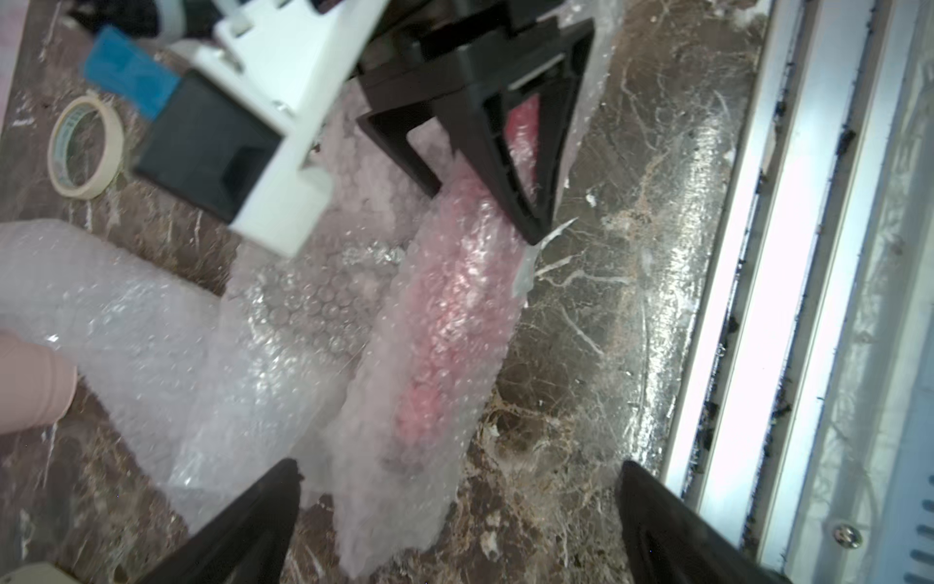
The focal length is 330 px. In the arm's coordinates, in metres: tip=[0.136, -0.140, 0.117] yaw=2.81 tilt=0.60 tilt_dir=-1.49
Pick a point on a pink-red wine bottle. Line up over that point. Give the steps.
Pink-red wine bottle: at (444, 323)
Spot straight below the gripper: (504, 390)
Error right in the image ≈ -0.018 m
Error up in the image ≈ 0.040 m
Image right, in the arm's axes = (cos(yaw), sin(yaw)) = (cos(2.81), sin(2.81)) = (-0.946, 0.326)
Image up, in the arm's axes = (-sin(yaw), cos(yaw)) = (-0.326, -0.946)
Move = error right × image right + error up × image up = -0.018 × (-0.946, 0.326) + 0.040 × (-0.326, -0.946) = (0.004, -0.044) m
New position = tip + move = (0.136, -0.140) + (0.004, -0.044) = (0.140, -0.184) m
Length of the move = √(0.004² + (-0.044)²) = 0.044 m
Lined up before moving (within 0.02 m)? 0.044 ≥ 0.02, so no
